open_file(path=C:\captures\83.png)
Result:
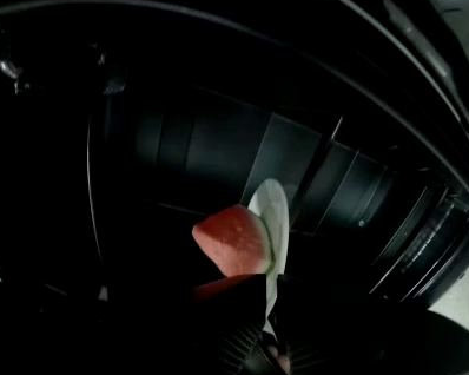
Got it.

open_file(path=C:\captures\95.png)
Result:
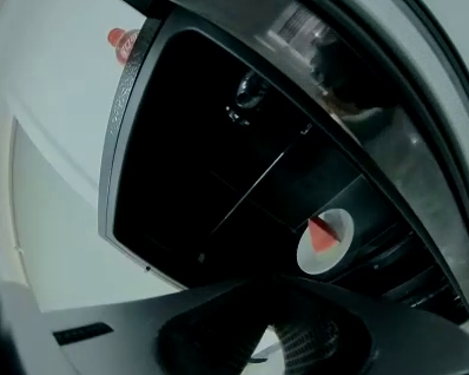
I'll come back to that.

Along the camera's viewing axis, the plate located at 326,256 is 30.2 centimetres out.
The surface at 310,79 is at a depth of 7.7 centimetres.
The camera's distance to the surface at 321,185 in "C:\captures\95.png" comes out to 45.4 centimetres.
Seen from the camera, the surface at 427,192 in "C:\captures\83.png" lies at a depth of 29.4 centimetres.
